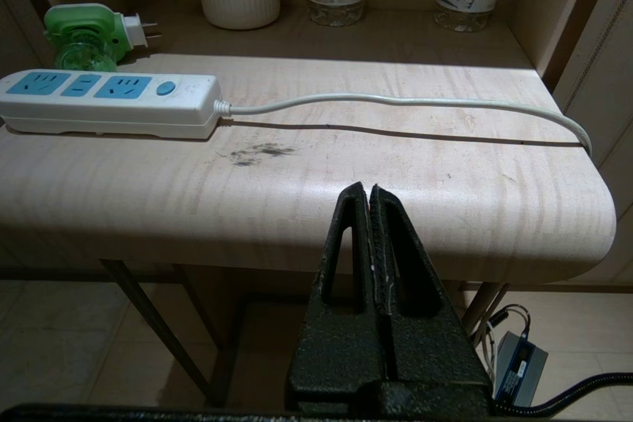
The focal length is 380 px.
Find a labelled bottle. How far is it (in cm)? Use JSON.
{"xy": [470, 19], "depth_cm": 44.6}
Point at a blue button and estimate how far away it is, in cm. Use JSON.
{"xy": [165, 88], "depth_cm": 29.6}
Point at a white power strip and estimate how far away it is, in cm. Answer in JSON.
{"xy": [48, 101], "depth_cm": 29.3}
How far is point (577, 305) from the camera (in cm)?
113.5
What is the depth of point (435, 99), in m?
0.32
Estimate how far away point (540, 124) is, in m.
0.31
